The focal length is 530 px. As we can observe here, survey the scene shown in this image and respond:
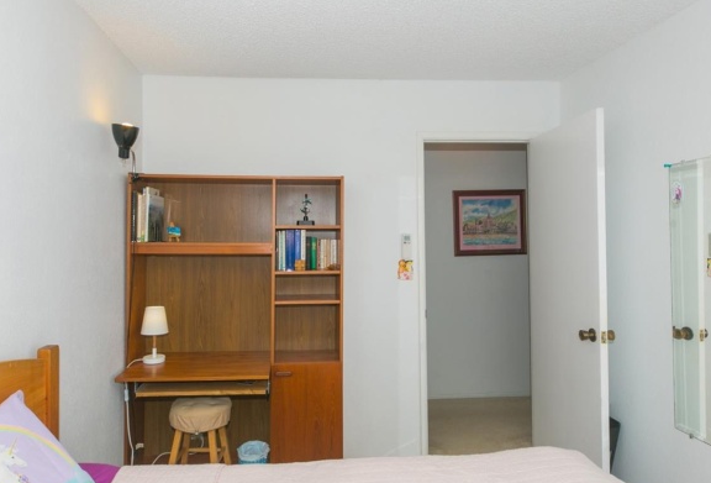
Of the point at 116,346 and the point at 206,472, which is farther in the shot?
the point at 116,346

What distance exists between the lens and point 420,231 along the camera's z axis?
3.46 metres

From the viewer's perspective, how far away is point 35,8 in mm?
1809

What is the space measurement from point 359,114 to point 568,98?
135 centimetres

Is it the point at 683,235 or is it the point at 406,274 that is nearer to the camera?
the point at 683,235

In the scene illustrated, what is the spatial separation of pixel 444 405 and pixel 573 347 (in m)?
1.96

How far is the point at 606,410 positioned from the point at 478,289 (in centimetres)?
228

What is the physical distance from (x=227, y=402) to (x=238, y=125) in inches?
65.5

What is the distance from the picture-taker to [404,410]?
343cm

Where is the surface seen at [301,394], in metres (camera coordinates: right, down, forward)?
(-0.31, 0.87, 3.04)

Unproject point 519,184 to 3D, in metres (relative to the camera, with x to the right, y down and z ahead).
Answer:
(1.48, -0.52, 4.96)

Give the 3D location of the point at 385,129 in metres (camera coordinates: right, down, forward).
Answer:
(0.19, -0.73, 3.45)

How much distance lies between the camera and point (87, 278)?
232 centimetres

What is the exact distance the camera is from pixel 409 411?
3434 mm

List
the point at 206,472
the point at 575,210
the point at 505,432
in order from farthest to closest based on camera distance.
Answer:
1. the point at 505,432
2. the point at 575,210
3. the point at 206,472

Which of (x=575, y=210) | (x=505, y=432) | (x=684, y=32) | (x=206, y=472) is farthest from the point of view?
(x=505, y=432)

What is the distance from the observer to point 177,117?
10.7 feet

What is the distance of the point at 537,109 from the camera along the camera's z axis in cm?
360

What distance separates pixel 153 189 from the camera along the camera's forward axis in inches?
117

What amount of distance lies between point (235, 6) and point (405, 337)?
218 centimetres

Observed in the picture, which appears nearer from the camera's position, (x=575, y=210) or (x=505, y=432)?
(x=575, y=210)

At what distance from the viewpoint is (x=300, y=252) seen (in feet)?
10.2

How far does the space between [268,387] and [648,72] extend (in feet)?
8.22
